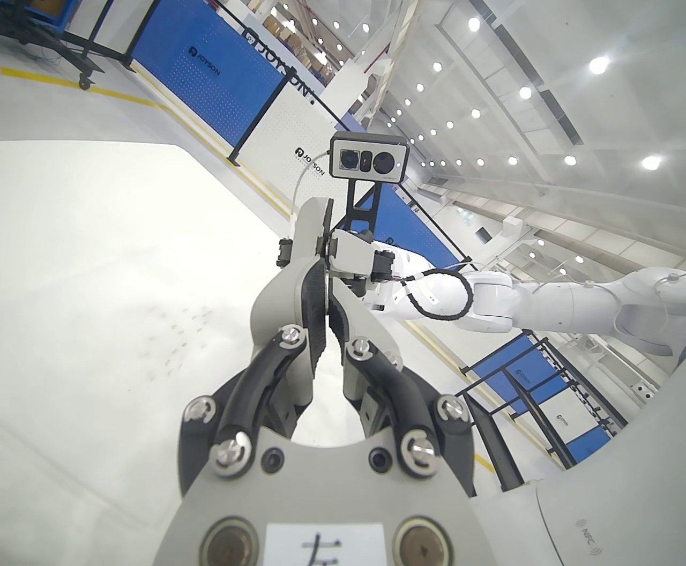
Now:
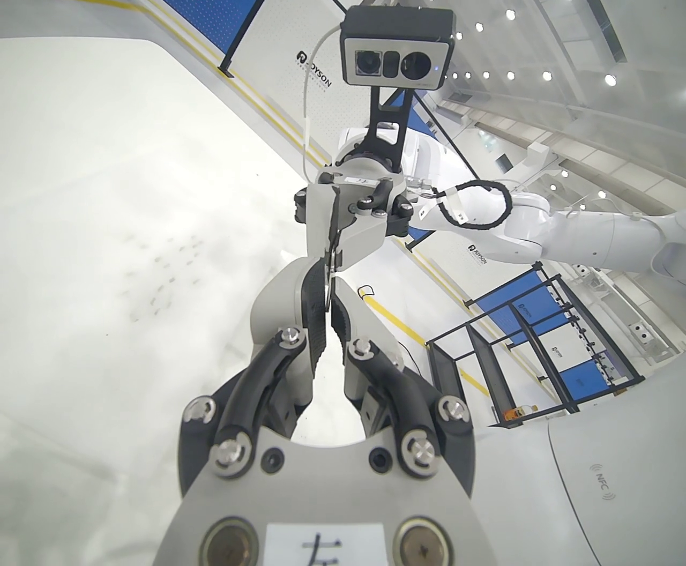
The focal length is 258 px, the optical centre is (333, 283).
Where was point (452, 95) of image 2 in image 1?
[430, 179]
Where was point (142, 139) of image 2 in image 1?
[169, 226]
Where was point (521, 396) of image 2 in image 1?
[531, 472]
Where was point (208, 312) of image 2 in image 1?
[212, 374]
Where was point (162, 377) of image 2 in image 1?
[170, 431]
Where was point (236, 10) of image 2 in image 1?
[245, 114]
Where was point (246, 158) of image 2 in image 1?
[250, 239]
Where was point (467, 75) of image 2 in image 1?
[442, 163]
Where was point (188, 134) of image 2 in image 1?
[205, 222]
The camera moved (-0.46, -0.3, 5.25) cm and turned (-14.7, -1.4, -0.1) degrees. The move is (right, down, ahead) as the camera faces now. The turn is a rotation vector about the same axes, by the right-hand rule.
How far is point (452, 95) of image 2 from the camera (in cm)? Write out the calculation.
In image 1: (430, 179)
Lens distortion: too large to triangulate
Depth by eye ≈ 606.8 cm
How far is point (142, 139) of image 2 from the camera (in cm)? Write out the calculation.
In image 1: (169, 226)
Lens distortion: too large to triangulate
Depth by eye ≈ 30.9 cm
